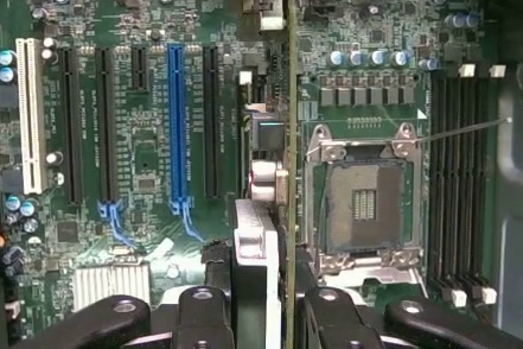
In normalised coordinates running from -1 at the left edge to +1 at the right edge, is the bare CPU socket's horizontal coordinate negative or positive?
positive
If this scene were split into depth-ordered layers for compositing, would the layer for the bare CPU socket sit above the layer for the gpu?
no
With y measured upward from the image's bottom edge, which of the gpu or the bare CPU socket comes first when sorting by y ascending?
the bare CPU socket
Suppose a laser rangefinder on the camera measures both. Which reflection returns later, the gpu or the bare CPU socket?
the bare CPU socket
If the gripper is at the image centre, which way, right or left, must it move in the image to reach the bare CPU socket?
right
